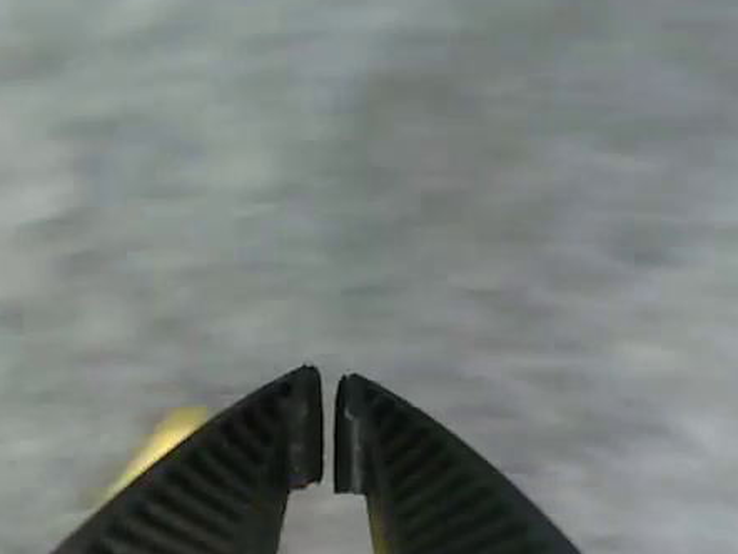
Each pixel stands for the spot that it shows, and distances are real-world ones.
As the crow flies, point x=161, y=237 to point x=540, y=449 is 3 inches.
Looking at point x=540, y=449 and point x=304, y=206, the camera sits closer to point x=304, y=206.
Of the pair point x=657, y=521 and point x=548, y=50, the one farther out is point x=657, y=521.
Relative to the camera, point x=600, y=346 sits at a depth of 6 inches.
